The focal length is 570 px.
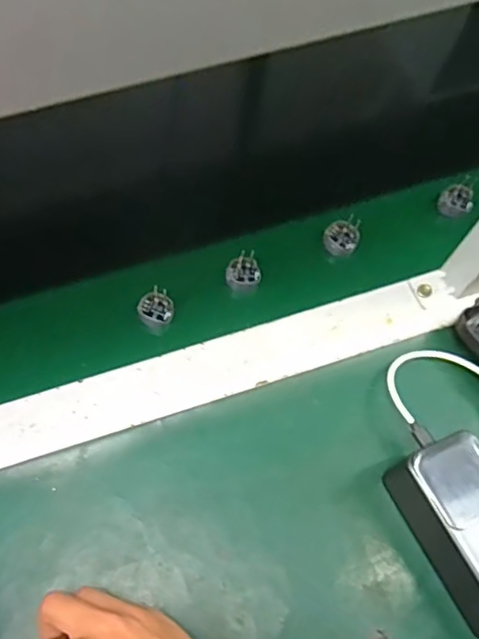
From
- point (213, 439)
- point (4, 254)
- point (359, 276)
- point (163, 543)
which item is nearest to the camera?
point (163, 543)

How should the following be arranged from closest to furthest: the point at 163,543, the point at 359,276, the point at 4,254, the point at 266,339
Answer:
the point at 163,543 → the point at 266,339 → the point at 359,276 → the point at 4,254

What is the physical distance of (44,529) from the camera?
1.227 feet

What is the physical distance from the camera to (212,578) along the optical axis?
376 mm

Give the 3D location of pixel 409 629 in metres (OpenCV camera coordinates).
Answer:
(0.116, 0.211, 0.372)

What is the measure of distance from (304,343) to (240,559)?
0.180m

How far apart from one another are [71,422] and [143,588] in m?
0.136

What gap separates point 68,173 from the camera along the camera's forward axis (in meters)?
1.084

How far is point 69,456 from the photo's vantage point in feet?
1.326

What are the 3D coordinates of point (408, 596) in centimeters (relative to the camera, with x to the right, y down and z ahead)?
(11.7, 19.3, 38.2)

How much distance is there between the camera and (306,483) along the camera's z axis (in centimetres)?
41.8

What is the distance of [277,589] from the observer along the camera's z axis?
1.239ft

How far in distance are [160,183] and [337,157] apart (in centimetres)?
35.2

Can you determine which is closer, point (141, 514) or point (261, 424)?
point (141, 514)

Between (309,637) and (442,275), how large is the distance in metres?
0.313

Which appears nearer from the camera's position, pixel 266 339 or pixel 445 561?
pixel 445 561

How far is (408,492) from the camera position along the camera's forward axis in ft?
1.373

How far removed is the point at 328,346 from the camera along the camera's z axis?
47.4cm

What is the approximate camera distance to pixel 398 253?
1.811 ft

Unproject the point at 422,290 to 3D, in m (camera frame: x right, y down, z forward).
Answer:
(0.148, -0.019, 0.503)

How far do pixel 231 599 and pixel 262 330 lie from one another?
8.36 inches

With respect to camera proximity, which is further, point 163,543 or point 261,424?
point 261,424

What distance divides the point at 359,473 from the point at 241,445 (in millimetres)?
90
